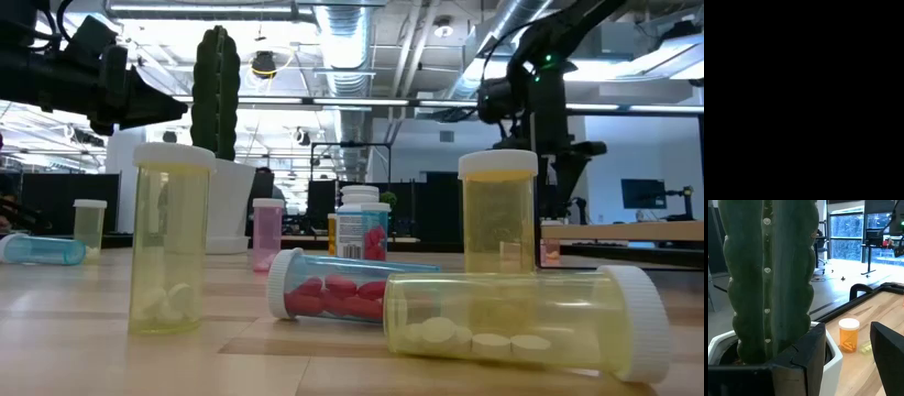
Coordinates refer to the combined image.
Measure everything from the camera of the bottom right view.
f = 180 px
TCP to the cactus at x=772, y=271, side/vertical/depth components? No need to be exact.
Left: 5 centimetres, then up: 3 centimetres, then forward: 2 centimetres

